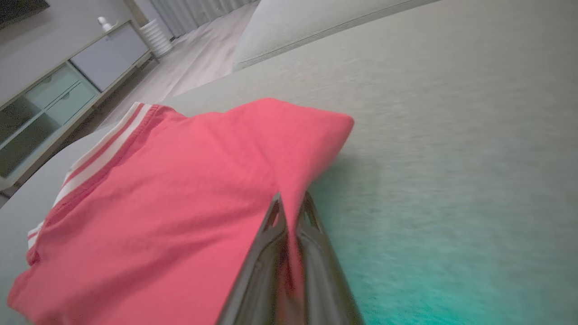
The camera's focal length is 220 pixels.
What depth would a depth sensor at the camera report for the point at (454,248)?
Options: 0.05 metres | 0.14 metres | 0.22 metres | 0.09 metres
0.09 metres
I want the one farther from the camera, the point at (206,26) or the point at (89,258).
Options: the point at (206,26) | the point at (89,258)
the point at (206,26)
By what amount is the point at (179,38) deeper than the point at (344,197)?
Options: 1.06 metres | 3.11 metres | 1.82 metres | 5.33 metres
3.11 metres
Estimate how far from the lens the point at (188,23) is.
Options: 3.19 metres | 4.67 metres
3.19 metres
